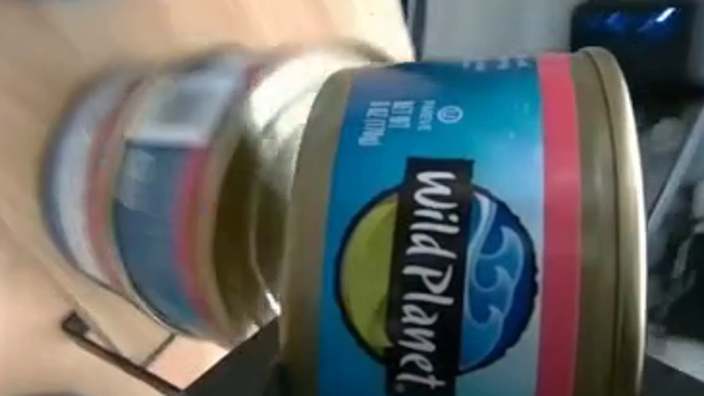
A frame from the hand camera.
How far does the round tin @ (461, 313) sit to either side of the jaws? right 0.2 cm
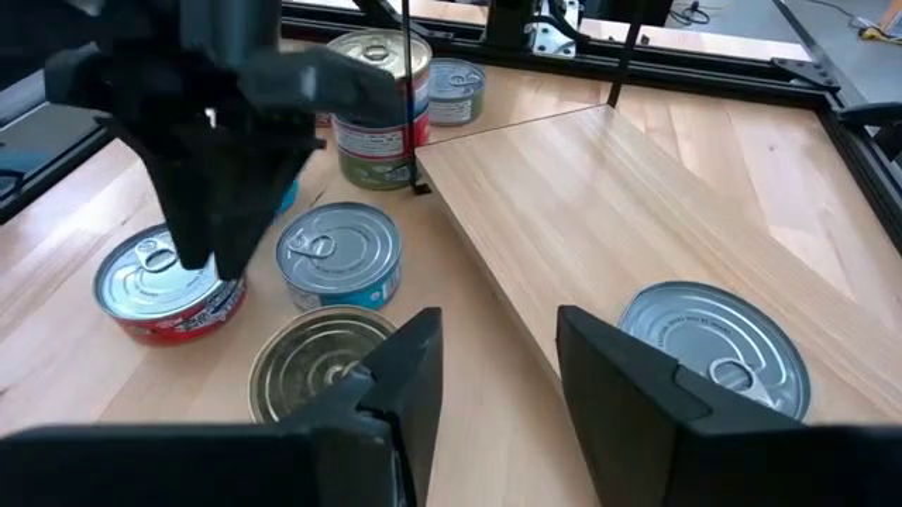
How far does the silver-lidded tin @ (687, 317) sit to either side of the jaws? right 10.9 cm
